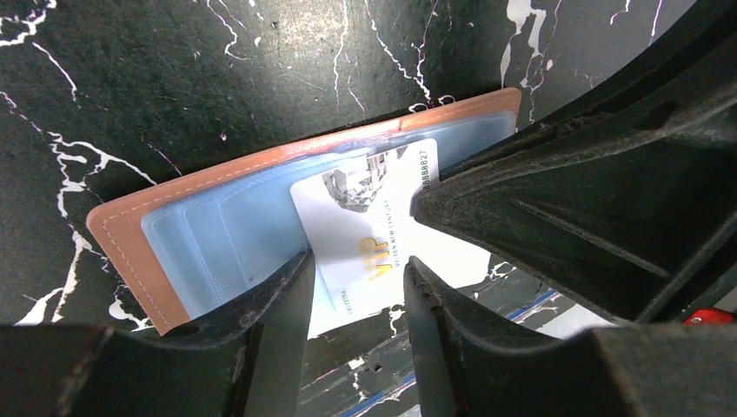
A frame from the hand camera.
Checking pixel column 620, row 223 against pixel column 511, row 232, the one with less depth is pixel column 620, row 223.
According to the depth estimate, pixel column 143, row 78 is 0.094 meters from the camera.
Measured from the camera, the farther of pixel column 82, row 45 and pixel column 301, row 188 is pixel column 301, row 188.
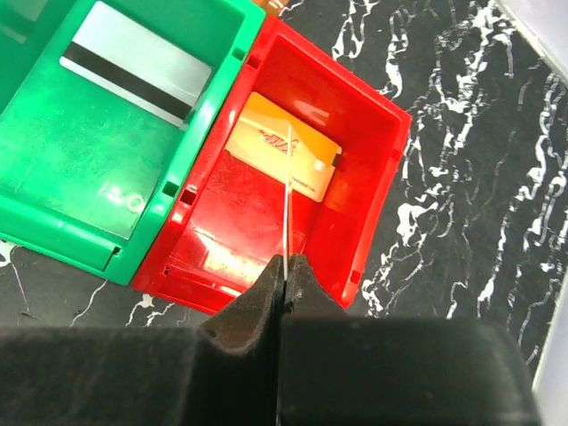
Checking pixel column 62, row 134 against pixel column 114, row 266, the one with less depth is pixel column 114, row 266.
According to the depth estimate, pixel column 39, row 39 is 0.243 meters from the camera.
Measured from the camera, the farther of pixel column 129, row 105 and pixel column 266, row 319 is pixel column 129, row 105.
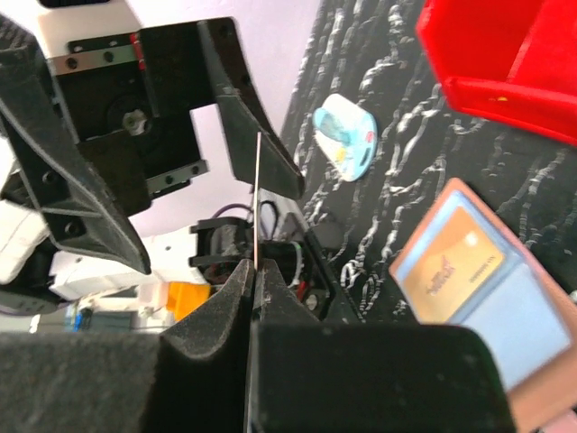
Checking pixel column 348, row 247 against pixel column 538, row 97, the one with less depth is pixel column 538, row 97.
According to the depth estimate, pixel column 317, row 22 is 0.633 meters from the camera.
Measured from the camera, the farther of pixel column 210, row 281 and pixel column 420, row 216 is pixel column 210, row 281.
